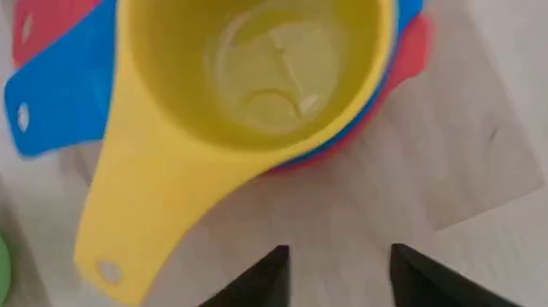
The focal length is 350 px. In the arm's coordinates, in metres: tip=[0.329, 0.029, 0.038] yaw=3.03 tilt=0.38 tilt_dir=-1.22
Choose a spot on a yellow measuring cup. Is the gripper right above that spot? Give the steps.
Yellow measuring cup: at (248, 75)
Spot straight below the gripper: (346, 239)
Error right in the picture ≈ -0.030 m
Error up in the picture ≈ 0.059 m
Picture right, in the arm's axes = (cos(yaw), sin(yaw)) = (cos(3.03), sin(3.03)) = (-0.994, 0.111)
Picture up, in the arm's axes = (-sin(yaw), cos(yaw)) = (-0.111, -0.994)
Move = error right × picture right + error up × picture up = -0.030 × (-0.994, 0.111) + 0.059 × (-0.111, -0.994) = (0.023, -0.062) m
Goal = tip + move = (0.329, 0.029) + (0.023, -0.062) = (0.352, -0.033) m
Length of the move = √(0.023² + (-0.062)²) = 0.066 m
Lined up (within 0.02 m)? 0.066 ≥ 0.02, so no
